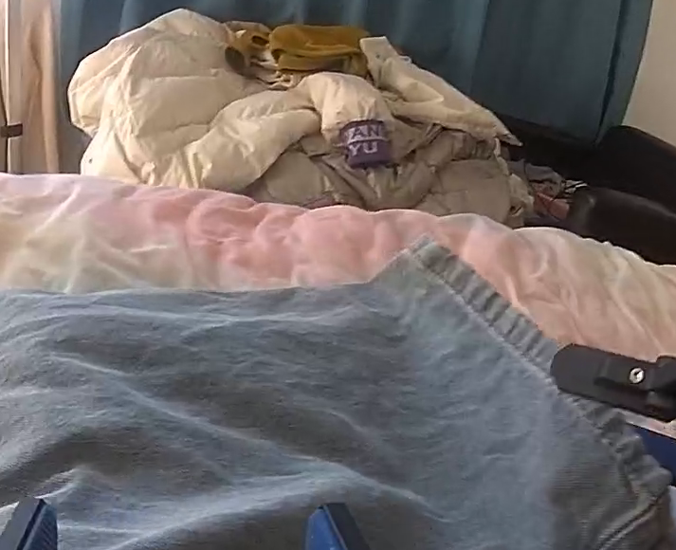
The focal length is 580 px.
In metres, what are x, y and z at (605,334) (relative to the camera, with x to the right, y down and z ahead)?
(0.256, 0.045, 0.508)

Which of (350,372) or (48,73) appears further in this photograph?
(48,73)

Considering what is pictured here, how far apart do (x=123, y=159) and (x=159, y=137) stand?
71 millimetres

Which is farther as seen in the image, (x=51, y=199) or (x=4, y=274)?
(x=51, y=199)

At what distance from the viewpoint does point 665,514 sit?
0.185 m

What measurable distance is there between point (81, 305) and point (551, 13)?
1746 mm

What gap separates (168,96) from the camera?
95.6 centimetres

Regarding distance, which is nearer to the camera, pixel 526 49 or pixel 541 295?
pixel 541 295

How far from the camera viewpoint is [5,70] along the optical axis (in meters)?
0.976

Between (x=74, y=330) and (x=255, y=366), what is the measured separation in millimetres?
76

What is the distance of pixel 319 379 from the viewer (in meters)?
0.246

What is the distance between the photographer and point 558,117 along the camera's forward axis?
68.73 inches

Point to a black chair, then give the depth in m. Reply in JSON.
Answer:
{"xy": [644, 181], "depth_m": 1.586}

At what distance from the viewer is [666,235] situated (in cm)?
108.5

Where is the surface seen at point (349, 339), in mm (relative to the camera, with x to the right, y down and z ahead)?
(6, 30, 280)

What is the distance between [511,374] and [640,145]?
1.725 m

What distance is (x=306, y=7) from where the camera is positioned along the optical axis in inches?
53.53

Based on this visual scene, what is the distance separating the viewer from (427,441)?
0.780 feet
